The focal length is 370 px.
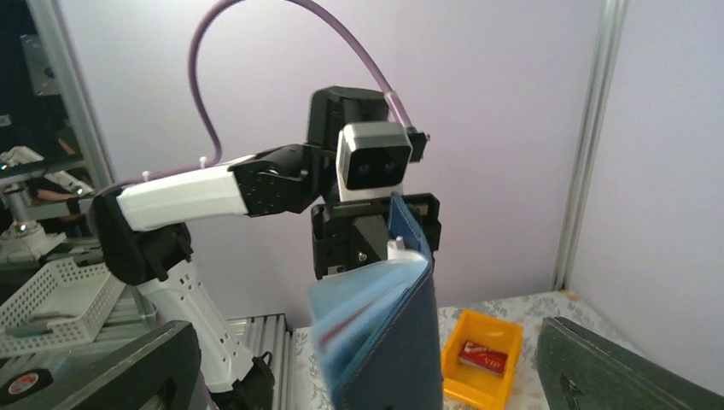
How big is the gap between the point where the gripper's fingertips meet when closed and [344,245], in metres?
0.179

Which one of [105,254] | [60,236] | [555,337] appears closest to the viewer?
[555,337]

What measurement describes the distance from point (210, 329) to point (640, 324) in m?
0.823

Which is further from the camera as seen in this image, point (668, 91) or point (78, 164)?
point (78, 164)

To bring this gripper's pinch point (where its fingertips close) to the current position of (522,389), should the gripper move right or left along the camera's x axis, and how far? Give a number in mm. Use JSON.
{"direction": "right", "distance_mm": 294}

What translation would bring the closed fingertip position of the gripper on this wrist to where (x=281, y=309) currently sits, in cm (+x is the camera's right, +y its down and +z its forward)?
(-20.3, 21.3, 79.9)

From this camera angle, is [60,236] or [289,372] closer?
[289,372]

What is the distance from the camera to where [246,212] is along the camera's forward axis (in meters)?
0.393

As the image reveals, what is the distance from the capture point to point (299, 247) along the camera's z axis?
82.8 centimetres

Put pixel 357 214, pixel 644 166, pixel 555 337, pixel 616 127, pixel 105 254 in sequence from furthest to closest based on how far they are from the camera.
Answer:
pixel 616 127 → pixel 644 166 → pixel 105 254 → pixel 357 214 → pixel 555 337

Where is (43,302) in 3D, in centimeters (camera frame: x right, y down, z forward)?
(-81.4, 24.0, 92.1)

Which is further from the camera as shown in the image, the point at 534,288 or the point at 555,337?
the point at 534,288

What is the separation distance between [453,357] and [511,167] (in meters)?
0.427

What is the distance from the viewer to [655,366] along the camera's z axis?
6.4cm

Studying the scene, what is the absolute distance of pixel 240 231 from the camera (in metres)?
0.793

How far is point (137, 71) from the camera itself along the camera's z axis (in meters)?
0.629

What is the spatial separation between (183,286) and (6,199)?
598 millimetres

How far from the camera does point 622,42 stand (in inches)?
27.94

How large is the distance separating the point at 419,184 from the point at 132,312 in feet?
2.554

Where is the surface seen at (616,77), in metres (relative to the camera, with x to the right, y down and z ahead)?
(0.512, -0.265, 0.734)

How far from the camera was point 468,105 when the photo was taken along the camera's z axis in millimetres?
749

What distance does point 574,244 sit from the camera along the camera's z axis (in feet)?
2.988

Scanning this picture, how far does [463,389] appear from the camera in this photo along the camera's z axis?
0.639 meters

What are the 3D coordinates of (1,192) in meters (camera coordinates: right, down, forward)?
(-0.741, -0.032, 0.744)

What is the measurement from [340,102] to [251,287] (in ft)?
2.140

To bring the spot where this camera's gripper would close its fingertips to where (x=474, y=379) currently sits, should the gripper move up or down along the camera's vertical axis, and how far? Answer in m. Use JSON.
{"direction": "down", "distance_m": 0.295}

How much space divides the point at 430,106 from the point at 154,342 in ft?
2.370
